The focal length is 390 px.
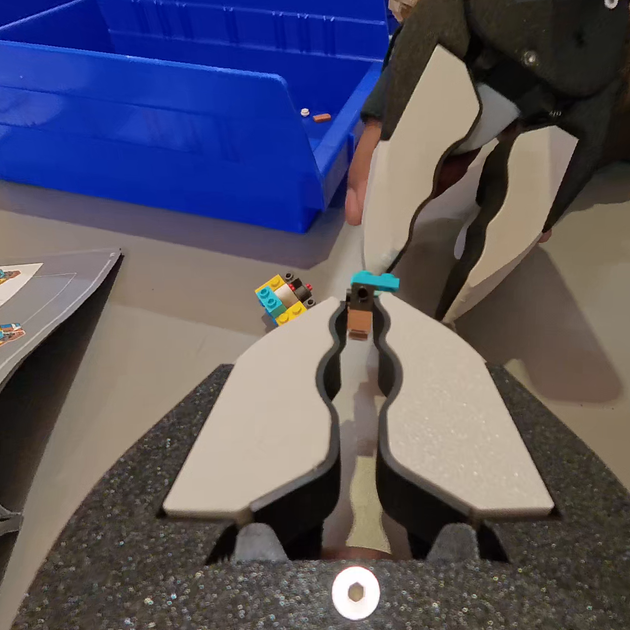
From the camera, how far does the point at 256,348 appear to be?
0.336 ft

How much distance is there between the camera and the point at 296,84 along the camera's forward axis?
1.272 ft

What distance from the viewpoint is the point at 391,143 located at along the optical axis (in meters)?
0.146

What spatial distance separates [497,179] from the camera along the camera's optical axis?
0.159 metres

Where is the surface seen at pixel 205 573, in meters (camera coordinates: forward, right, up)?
(0.053, -0.014, -0.035)

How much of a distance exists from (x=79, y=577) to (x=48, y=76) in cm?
27.3

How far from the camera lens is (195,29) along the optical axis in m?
0.389

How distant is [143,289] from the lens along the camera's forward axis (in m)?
0.254

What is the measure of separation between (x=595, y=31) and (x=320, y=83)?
0.277m

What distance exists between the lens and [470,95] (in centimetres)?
14.6

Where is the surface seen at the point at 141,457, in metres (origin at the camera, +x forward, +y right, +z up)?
(0.075, -0.031, -0.027)

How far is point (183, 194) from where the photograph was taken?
0.933 ft

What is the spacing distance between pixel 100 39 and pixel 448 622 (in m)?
0.525

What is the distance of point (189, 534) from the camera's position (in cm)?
6.2

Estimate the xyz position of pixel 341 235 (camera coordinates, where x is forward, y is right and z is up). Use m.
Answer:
(0.275, 0.021, 0.055)
